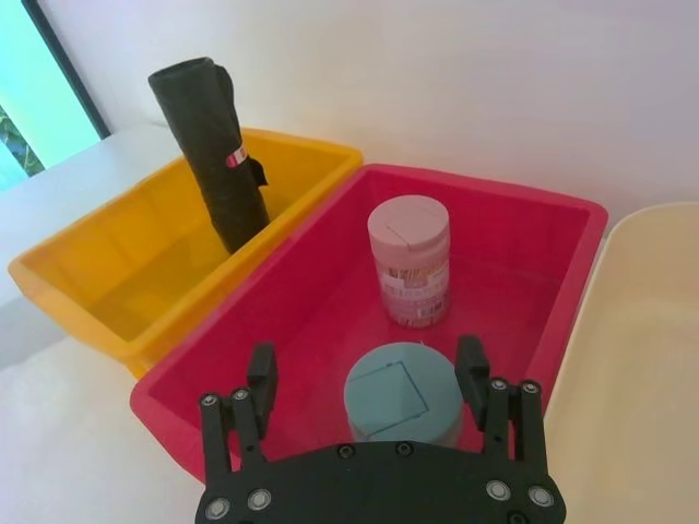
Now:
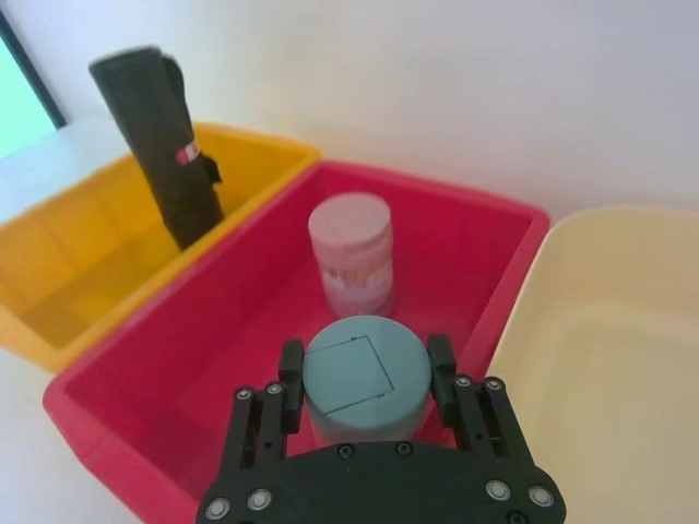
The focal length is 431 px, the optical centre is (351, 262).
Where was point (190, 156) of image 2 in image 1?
[239, 160]
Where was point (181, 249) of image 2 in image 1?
[230, 250]
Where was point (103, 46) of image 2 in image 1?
[147, 57]
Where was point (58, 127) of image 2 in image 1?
[103, 137]
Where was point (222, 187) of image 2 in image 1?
[267, 190]
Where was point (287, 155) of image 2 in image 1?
[330, 157]
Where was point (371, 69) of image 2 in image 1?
[412, 71]
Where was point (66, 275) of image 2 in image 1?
[121, 276]
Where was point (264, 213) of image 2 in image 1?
[313, 213]
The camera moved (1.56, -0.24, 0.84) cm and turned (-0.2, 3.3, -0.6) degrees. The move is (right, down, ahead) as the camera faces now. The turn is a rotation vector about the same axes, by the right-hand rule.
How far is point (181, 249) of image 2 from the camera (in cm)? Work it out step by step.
Match in image 1: (230, 250)
Lens distortion: small
Corrected for the turn = (230, 250) rotated by (0.2, -3.3, 0.6) degrees = (203, 247)
Shift in x = 203 - 181 = 22 px
Pixels from centre = 203 - 351 = -148 px
Depth = (focal length * move right - pixels from centre * move ahead) / shift = (431 * 1.56 - (-148) * 0.84) / 22 = (672.36 - (-124.32)) / 22 = 796.68 / 22 = 36.2 cm
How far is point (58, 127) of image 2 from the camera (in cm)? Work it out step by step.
Match in image 1: (103, 137)
Lens distortion: small
Corrected for the turn = (103, 137) rotated by (0.2, -3.3, 0.6) degrees = (70, 128)
Shift in x = 70 - 58 = 12 px
Pixels from centre = 70 - 351 = -281 px
Depth = (focal length * move right - pixels from centre * move ahead) / shift = (431 * 1.56 - (-281) * 0.84) / 12 = (672.36 - (-236.04)) / 12 = 908.4 / 12 = 75.7 cm
